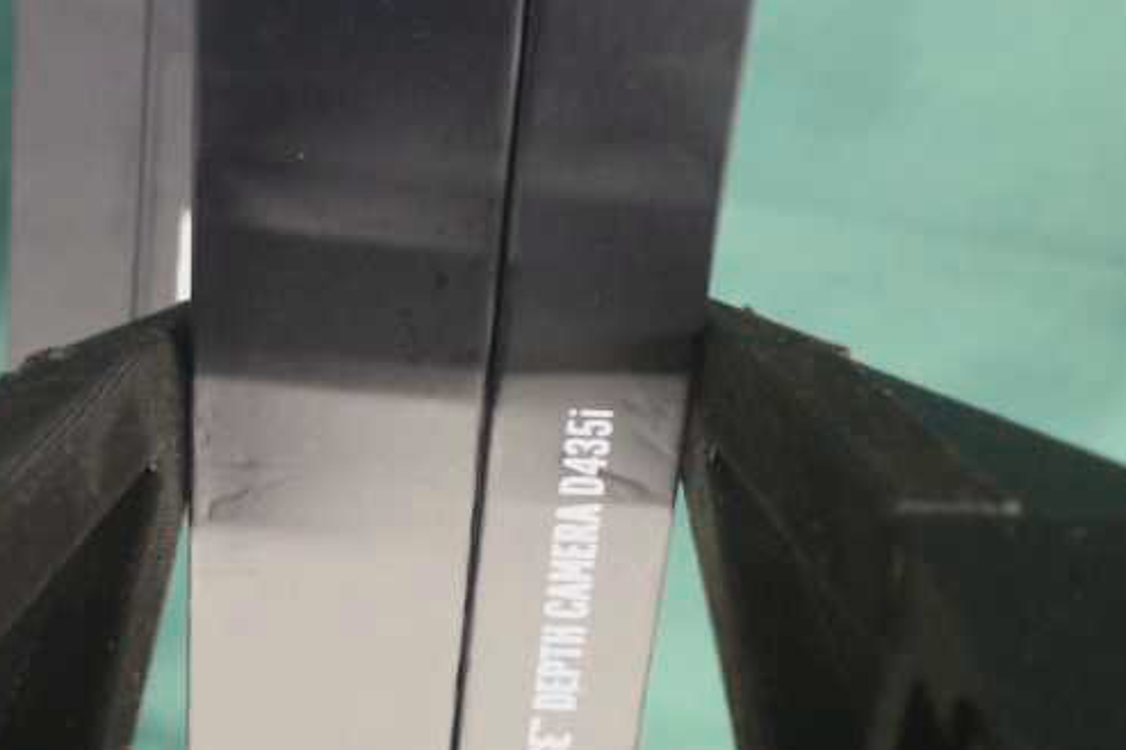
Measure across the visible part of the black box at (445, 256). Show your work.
Actual size ≈ 5.0 cm
Endpoints: (195, 254), (712, 259)
Apparent size = sqrt((712 - 195)^2 + (259 - 254)^2) = 517 px
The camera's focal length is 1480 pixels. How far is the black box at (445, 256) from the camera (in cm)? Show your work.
Depth = focal length * actual size / apparent size = 1480 * 5.0 / 517 = 14.3 cm
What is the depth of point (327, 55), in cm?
13.3
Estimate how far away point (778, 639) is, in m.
0.122
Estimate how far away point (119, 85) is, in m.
0.343
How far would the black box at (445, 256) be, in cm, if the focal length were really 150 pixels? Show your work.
Depth = focal length * actual size / apparent size = 150 * 5.0 / 517 = 1.5 cm
